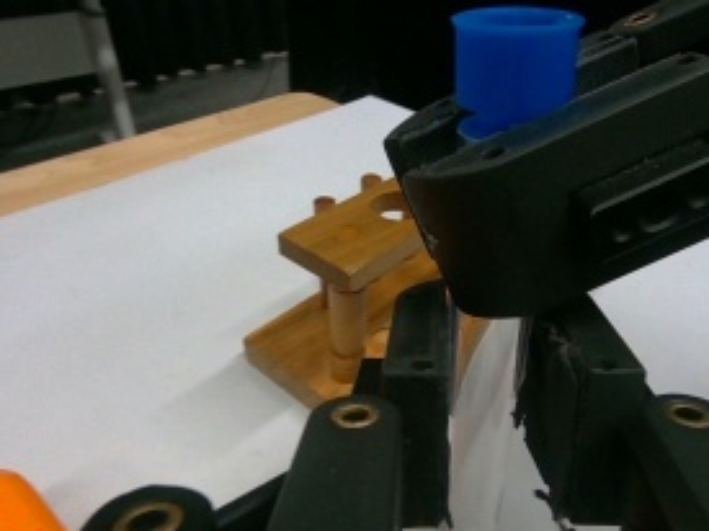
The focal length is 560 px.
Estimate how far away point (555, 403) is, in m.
0.081
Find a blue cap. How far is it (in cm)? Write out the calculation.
Location: (516, 42)
Opposite edges: (455, 74), (573, 68)
Size in pixels = √((573 - 455)² + (74 - 68)²) = 118 px
True size ≈ 1.5 cm
Depth = focal length × true size / size in pixels = 560 × 1.5 / 118 = 7.1 cm
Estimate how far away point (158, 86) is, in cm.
211.5
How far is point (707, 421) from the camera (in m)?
0.069
